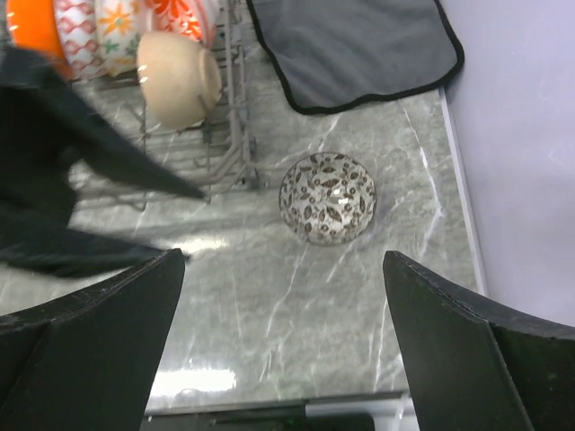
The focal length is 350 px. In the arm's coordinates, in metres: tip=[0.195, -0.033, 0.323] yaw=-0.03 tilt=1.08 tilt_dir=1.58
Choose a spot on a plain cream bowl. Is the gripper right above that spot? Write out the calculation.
Plain cream bowl: pixel (178, 71)
Where the gripper would land: (312, 277)
Gap right in the picture ≈ -0.139 m
Gap up in the picture ≈ 0.220 m
Picture right, in the arm's axes = (cos(yaw), sin(yaw)) = (cos(-0.03), sin(-0.03)) = (1.000, -0.030)
Picture up, in the arm's axes = (-sin(yaw), cos(yaw)) = (0.030, 1.000)
Move = gap right × picture right + gap up × picture up = -0.139 × (1.000, -0.030) + 0.220 × (0.030, 1.000) = (-0.132, 0.224) m
Goal = tip + move = (0.195, -0.033) + (-0.132, 0.224) = (0.063, 0.191) m
Distance to move = √((-0.132)² + 0.224²) = 0.260 m
Lined up (within 0.02 m)? 0.260 ≥ 0.02, so no
